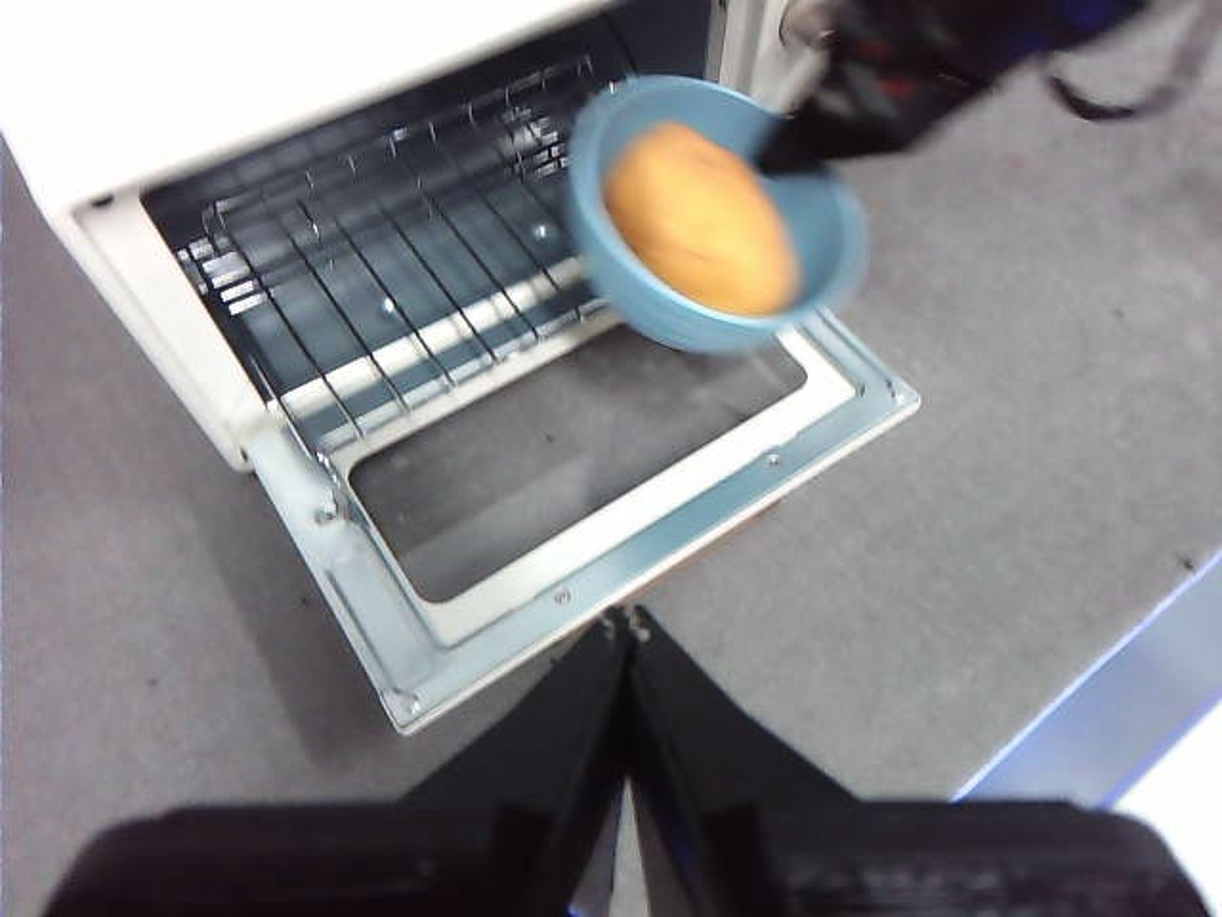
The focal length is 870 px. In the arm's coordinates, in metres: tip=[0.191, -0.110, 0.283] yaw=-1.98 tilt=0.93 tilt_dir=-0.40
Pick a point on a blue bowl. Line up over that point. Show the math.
Blue bowl: pixel (821, 211)
Going straight down, the gripper lands at: (632, 899)
Error right in the picture ≈ 0.086 m
Error up in the picture ≈ 0.263 m
Picture right, in the arm's axes = (cos(yaw), sin(yaw)) = (cos(-1.98), sin(-1.98)) = (-0.398, -0.917)
Picture up, in the arm's axes = (-sin(yaw), cos(yaw)) = (0.917, -0.398)
Move = error right × picture right + error up × picture up = 0.086 × (-0.398, -0.917) + 0.263 × (0.917, -0.398) = (0.207, -0.184) m
Goal = tip + move = (0.191, -0.110) + (0.207, -0.184) = (0.398, -0.294) m
Length of the move = √(0.207² + (-0.184)²) = 0.277 m
Lined up before the move (within 0.02 m)? 0.277 ≥ 0.02, so no
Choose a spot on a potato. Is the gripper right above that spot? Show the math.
Potato: pixel (690, 205)
Going straight down, the gripper lands at: (632, 899)
Error right in the picture ≈ 0.025 m
Error up in the picture ≈ 0.246 m
Picture right, in the arm's axes = (cos(yaw), sin(yaw)) = (cos(-1.98), sin(-1.98)) = (-0.398, -0.917)
Picture up, in the arm's axes = (-sin(yaw), cos(yaw)) = (0.917, -0.398)
Move = error right × picture right + error up × picture up = 0.025 × (-0.398, -0.917) + 0.246 × (0.917, -0.398) = (0.216, -0.121) m
Goal = tip + move = (0.191, -0.110) + (0.216, -0.121) = (0.407, -0.231) m
Length of the move = √(0.216² + (-0.121)²) = 0.248 m
Lined up (within 0.02 m)? 0.248 ≥ 0.02, so no
